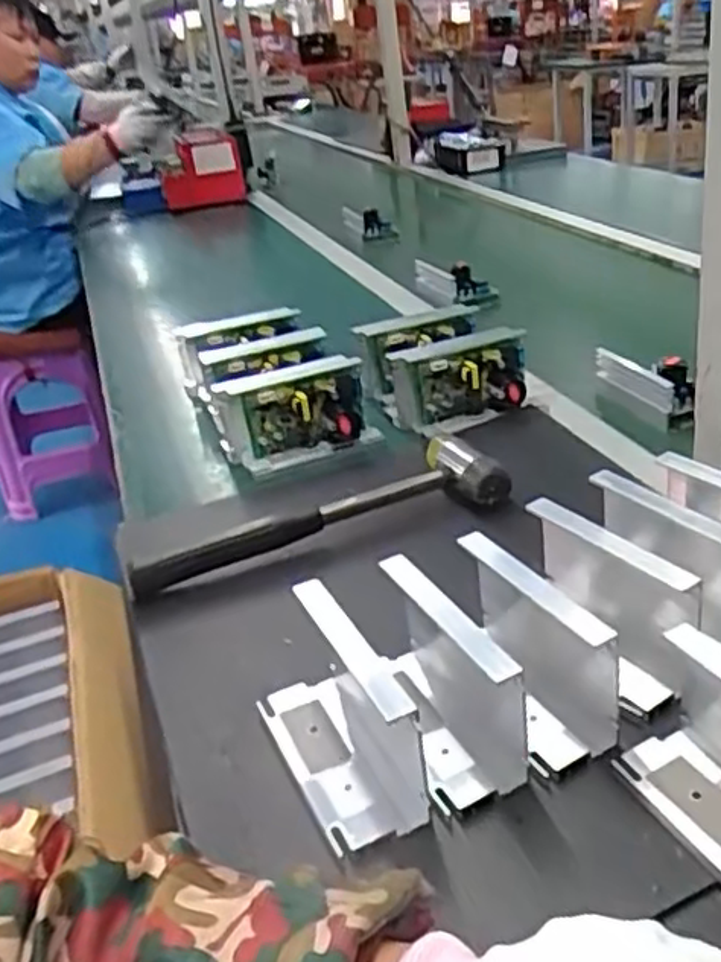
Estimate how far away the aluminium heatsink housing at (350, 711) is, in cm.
47.7
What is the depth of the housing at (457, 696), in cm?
48.4
